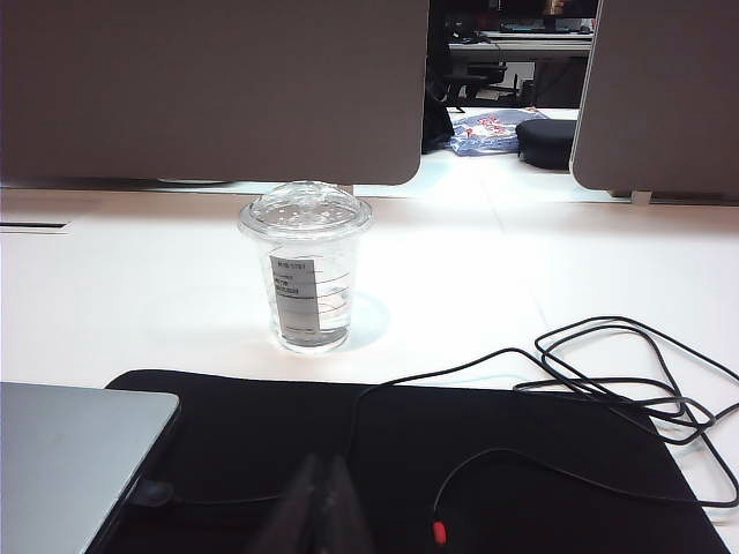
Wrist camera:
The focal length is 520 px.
1. From the black mat seen at (484, 462), how far is the point at (198, 134) in cm? A rough figure will do. Just the number.
57
2. Tell me how far into the scene the point at (576, 357) sits, measured from the camera. [cm] A rough figure will do. Just the number.
41
